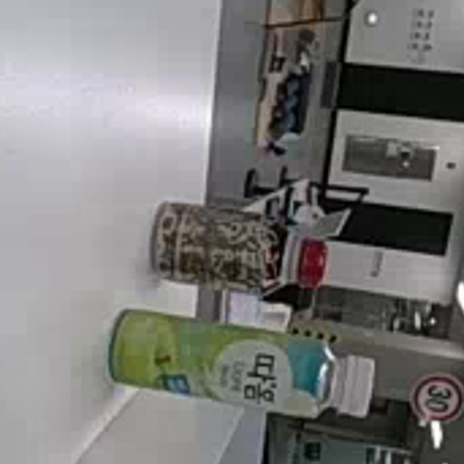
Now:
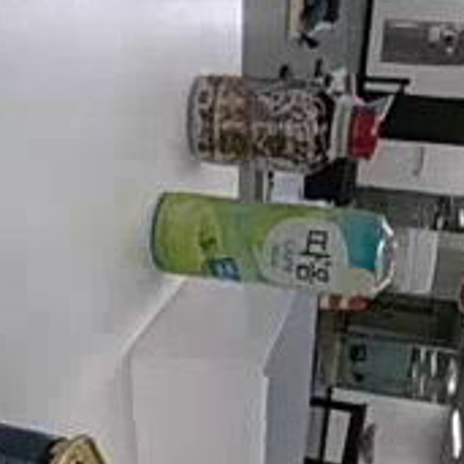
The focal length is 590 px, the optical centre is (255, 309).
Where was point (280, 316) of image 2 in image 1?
[227, 432]
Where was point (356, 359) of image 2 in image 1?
[311, 457]
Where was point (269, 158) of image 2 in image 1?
[225, 281]
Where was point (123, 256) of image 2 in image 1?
[80, 368]
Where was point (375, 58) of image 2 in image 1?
[337, 167]
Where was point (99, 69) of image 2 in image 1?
[73, 203]
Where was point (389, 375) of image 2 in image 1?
out of view
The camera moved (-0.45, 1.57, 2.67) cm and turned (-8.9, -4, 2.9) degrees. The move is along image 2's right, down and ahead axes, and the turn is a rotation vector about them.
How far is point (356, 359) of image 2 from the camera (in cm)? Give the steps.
In image 1: (311, 457)
Lens distortion: small
With the camera's turn undone = (311, 457) rotated by (8.9, 4, -2.9) degrees = (356, 359)
Shift in x = 356 - 356 = 0 px, too small to triangulate
Depth: about 1103.0 cm
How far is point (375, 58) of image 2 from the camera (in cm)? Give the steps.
In image 1: (337, 167)
Lens distortion: small
With the camera's turn undone = (337, 167) rotated by (8.9, 4, -2.9) degrees = (375, 58)
Shift in x = 375 - 375 = 0 px, too small to triangulate
Depth: about 936.3 cm
